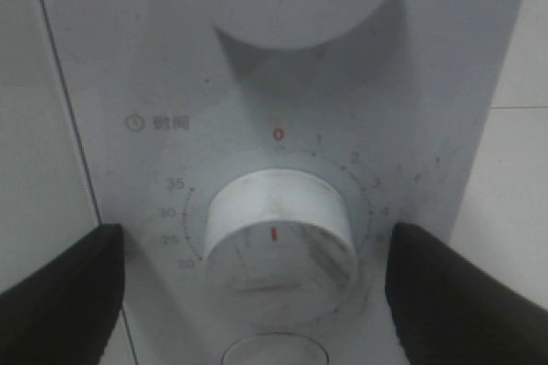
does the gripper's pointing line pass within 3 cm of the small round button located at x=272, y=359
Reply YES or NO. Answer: NO
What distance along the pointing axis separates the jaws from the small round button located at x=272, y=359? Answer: ~1.5 cm
